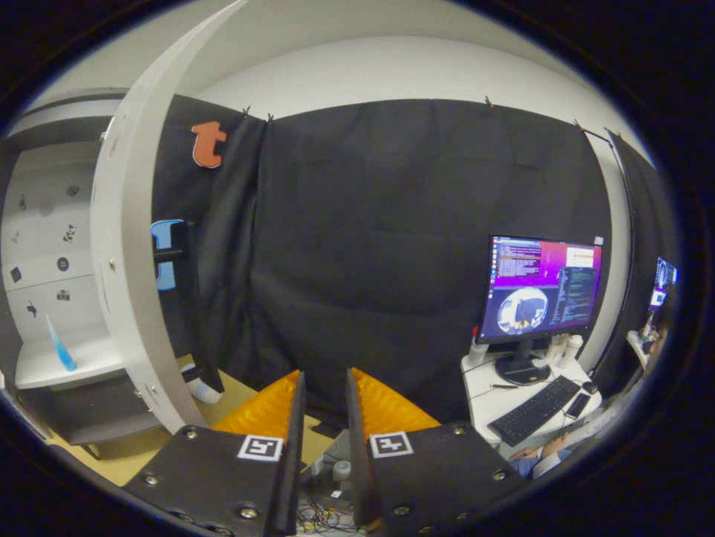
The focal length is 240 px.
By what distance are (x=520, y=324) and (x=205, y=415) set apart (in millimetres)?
1070

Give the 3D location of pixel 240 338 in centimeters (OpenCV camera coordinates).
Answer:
(-69.7, 48.4, 129.9)

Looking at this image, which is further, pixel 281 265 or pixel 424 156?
pixel 281 265

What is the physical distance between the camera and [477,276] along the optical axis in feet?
2.854

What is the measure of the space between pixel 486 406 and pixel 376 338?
59.8 centimetres

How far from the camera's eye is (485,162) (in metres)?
0.809

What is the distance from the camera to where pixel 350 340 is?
3.528ft

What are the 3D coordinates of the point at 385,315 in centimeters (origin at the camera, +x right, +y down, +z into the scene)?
(12.2, 22.5, 101.6)

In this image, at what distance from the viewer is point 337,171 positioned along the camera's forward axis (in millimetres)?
1029

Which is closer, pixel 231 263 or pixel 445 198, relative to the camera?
pixel 445 198

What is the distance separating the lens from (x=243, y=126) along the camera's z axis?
1059 millimetres

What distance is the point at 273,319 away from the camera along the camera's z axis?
119.9 centimetres

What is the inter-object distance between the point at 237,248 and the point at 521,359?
147.0 centimetres

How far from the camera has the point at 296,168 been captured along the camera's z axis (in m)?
1.106

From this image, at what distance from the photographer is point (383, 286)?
3.293ft

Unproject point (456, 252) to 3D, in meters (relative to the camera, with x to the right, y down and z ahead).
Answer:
(0.383, -0.073, 0.891)

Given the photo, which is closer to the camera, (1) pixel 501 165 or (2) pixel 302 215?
(1) pixel 501 165

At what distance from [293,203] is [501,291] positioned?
38.85 inches

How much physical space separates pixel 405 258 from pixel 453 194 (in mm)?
355

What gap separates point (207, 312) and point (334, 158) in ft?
3.559

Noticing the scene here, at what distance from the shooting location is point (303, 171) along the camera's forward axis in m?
1.092
